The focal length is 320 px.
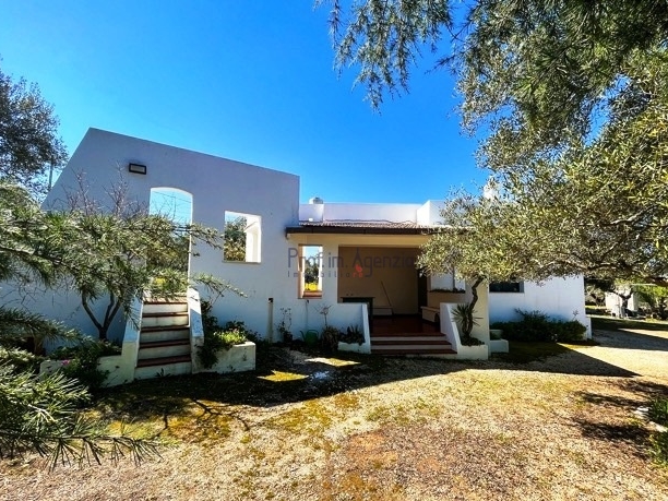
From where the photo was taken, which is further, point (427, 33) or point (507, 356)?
point (507, 356)

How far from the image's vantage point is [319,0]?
11.9ft

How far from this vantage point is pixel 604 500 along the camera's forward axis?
3782 mm

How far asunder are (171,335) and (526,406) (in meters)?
8.64

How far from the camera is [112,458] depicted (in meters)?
1.00

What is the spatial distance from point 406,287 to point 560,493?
14932 mm

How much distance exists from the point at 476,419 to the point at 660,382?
262 inches

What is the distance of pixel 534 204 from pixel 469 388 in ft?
16.2

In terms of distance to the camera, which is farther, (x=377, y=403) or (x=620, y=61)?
(x=377, y=403)

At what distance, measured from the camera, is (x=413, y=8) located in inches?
146

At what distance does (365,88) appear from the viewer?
4468 mm

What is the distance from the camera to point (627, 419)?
19.9ft

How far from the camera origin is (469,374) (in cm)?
874

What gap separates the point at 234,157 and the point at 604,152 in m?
10.4

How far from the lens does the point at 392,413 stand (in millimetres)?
6163

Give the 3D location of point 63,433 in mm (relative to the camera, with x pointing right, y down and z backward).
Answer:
(-845, 574, -1018)

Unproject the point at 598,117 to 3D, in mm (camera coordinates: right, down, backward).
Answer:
(4214, -2119, -5159)

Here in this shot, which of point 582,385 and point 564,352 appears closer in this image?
point 582,385

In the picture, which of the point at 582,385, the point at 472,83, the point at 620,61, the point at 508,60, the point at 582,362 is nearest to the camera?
the point at 620,61

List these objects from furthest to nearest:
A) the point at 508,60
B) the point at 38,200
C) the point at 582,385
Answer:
the point at 582,385 → the point at 508,60 → the point at 38,200

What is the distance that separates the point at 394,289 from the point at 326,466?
14.7m

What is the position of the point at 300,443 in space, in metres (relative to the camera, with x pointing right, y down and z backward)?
(-0.52, 3.00, -5.05)

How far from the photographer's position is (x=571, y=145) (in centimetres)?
464
